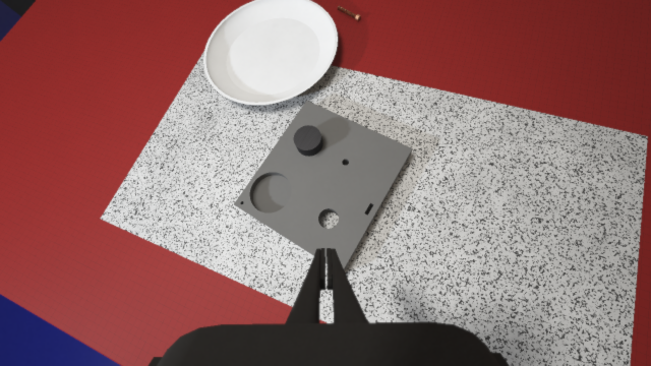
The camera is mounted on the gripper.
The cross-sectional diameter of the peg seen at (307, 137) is 3.5 cm.
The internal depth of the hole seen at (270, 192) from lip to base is 1.1 cm.
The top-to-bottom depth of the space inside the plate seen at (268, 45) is 1.7 cm.
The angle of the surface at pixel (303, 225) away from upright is 90 deg.
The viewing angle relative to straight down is 21 deg.
